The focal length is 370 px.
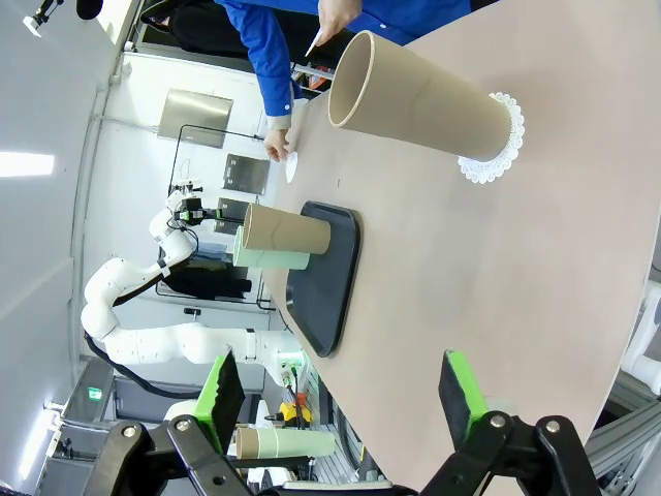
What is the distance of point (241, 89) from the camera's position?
409.0 cm

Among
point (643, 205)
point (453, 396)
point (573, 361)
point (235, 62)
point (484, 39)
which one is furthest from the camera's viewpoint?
point (235, 62)

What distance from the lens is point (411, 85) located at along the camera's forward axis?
262 millimetres

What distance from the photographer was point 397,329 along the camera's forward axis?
1.518ft

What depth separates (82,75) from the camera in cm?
264.9

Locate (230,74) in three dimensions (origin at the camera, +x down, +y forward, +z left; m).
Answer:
(-2.197, 4.016, 1.276)

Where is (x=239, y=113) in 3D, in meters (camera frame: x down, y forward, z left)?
(-1.720, 4.131, 1.164)

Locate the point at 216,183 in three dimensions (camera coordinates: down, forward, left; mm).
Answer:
(-868, 4166, 1408)

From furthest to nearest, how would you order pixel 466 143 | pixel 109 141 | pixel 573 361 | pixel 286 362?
1. pixel 109 141
2. pixel 286 362
3. pixel 466 143
4. pixel 573 361

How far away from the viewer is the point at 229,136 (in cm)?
413.4

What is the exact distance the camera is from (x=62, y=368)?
128.15 inches

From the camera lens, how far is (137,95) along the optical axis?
363.2 centimetres

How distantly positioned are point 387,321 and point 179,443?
0.417 metres

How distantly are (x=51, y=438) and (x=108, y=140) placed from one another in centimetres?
327.4

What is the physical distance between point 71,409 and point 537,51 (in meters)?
4.683

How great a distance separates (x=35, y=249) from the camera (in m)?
2.466

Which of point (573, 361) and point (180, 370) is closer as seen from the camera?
point (573, 361)

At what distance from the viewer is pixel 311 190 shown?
885mm

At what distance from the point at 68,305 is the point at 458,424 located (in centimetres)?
449.9

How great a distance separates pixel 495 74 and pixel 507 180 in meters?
0.122

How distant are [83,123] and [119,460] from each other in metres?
4.115

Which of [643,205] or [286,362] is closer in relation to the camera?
[643,205]

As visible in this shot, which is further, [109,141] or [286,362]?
[109,141]
